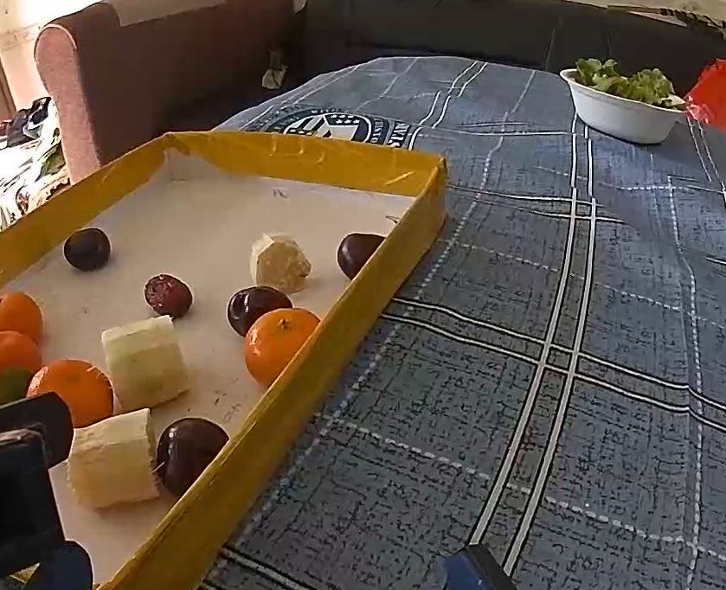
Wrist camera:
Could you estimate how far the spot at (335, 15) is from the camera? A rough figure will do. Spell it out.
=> five feet
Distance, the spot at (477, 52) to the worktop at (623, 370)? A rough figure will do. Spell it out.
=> five feet
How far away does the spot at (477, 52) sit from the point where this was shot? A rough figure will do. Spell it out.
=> five feet
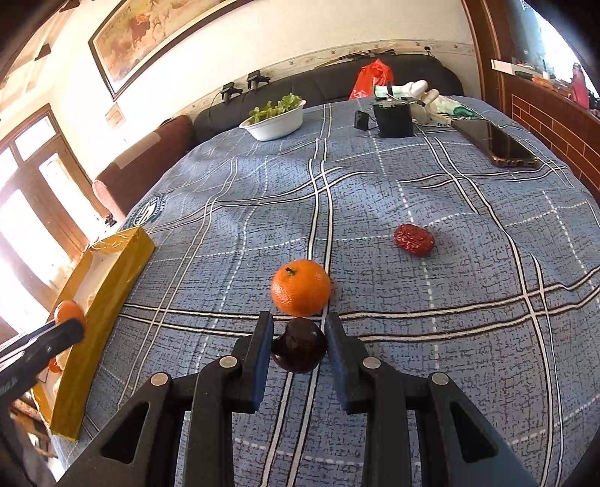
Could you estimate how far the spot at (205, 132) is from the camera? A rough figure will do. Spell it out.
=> five feet
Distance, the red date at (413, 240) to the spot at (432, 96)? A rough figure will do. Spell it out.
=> one foot
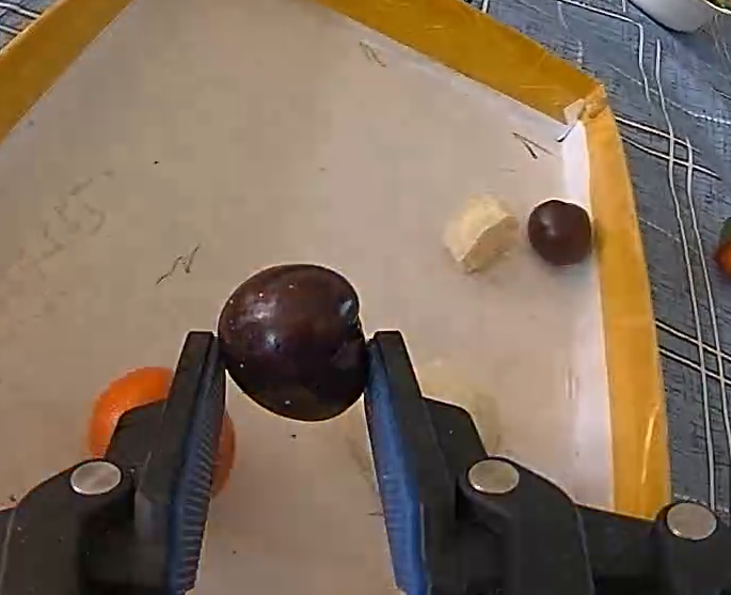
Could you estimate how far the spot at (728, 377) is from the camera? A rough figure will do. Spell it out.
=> one foot
